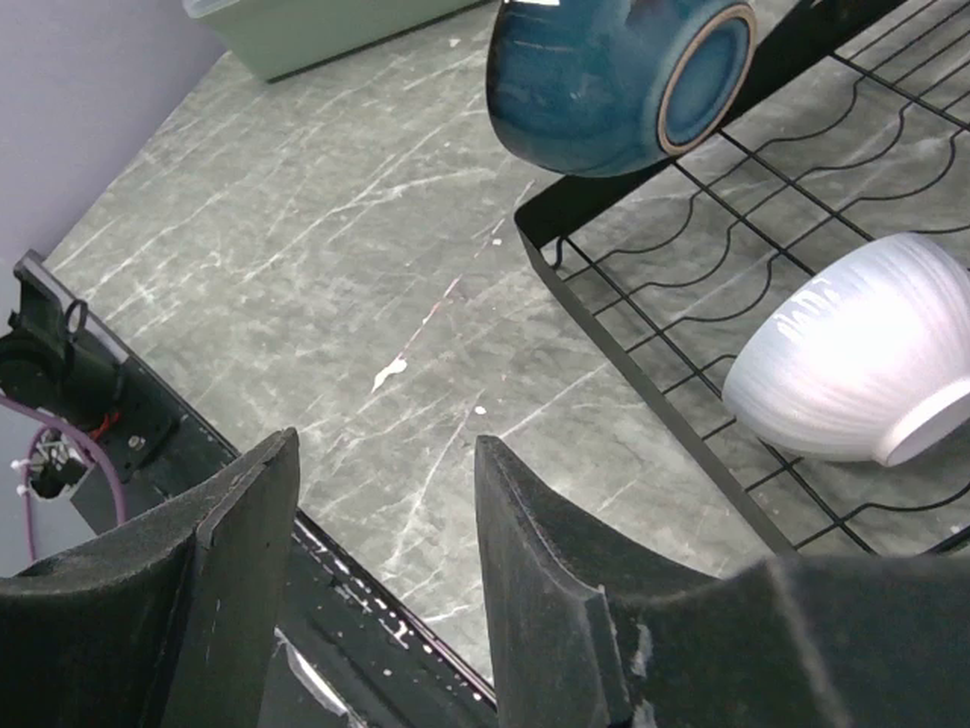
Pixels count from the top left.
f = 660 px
For alignment with the blue bowl at 613,72, the direction of travel is right.
The forward distance from the fingertips along the gripper's axis to the blue bowl at 613,72 is 16.6 centimeters.
